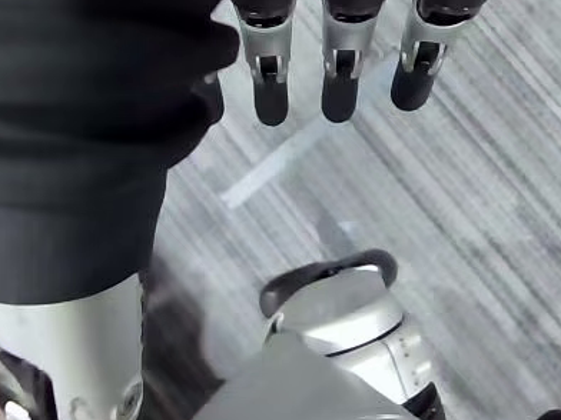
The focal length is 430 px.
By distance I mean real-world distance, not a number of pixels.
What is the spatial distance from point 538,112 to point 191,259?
1.581 ft

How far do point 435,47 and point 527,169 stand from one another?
0.465 metres

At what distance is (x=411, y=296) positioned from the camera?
0.547 m

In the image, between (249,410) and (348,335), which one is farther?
(348,335)

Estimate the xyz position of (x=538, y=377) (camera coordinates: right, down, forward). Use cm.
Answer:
(32.0, 20.8, 52.7)

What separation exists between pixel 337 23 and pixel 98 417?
14.2 cm

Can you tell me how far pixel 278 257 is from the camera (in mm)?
568

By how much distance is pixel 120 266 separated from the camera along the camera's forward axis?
0.077m

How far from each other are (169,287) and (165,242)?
6.2cm

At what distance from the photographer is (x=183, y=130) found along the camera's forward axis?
0.065 metres

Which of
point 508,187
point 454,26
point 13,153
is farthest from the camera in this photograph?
point 508,187

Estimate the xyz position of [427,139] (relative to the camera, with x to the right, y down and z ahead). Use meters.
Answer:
(0.188, -0.090, 0.550)

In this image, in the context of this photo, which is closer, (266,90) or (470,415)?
(266,90)

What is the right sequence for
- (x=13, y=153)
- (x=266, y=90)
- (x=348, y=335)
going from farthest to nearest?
1. (x=348, y=335)
2. (x=266, y=90)
3. (x=13, y=153)

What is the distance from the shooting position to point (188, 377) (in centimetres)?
57.8

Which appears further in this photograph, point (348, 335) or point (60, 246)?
point (348, 335)

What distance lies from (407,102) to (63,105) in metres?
0.159

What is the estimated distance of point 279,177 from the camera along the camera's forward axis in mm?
570

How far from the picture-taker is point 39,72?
4.8 centimetres

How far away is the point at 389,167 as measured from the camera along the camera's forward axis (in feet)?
1.818

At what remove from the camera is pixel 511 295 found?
53.3 cm

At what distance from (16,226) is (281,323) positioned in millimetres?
257

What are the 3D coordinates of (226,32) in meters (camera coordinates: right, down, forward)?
(-0.008, -0.025, 0.062)
